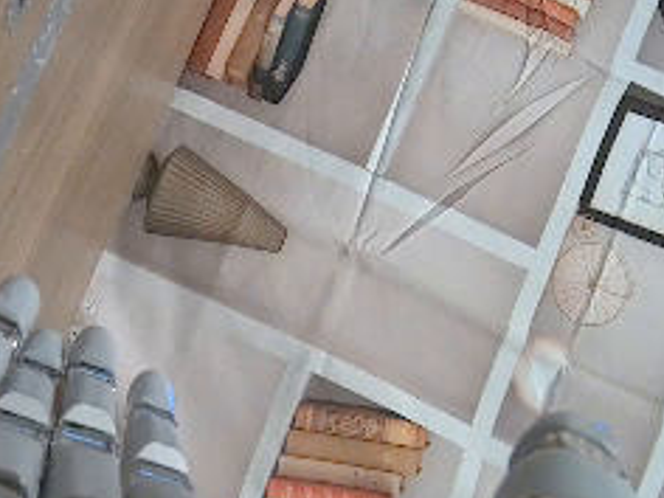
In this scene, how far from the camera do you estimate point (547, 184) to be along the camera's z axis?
62.0 cm

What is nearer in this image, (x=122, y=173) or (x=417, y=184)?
(x=122, y=173)

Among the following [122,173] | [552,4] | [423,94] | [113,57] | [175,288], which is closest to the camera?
[113,57]

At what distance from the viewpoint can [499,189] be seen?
23.97 inches

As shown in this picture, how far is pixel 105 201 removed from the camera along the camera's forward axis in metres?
0.441

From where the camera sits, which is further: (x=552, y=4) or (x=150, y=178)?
(x=552, y=4)

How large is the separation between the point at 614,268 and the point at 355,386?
235mm

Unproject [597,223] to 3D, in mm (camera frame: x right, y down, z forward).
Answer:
(208, -13, 623)

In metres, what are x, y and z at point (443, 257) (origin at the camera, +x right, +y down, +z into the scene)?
(0.086, 0.010, 0.583)

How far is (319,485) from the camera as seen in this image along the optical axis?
512 millimetres

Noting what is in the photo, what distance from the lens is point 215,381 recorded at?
50.7 centimetres

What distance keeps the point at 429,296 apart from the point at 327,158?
0.137 metres

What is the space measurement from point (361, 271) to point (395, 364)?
3.03 inches

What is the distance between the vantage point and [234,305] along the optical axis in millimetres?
525

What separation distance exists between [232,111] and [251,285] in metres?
0.143

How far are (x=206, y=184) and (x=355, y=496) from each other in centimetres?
27.1

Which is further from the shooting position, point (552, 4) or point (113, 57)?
point (552, 4)

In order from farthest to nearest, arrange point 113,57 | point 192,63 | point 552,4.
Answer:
point 552,4, point 192,63, point 113,57

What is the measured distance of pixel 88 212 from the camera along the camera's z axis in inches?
16.10

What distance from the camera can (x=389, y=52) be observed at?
0.615m

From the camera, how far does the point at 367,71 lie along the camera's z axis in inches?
23.84

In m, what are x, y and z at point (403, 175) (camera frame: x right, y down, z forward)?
(0.053, -0.054, 0.591)

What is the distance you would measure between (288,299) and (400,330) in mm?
96
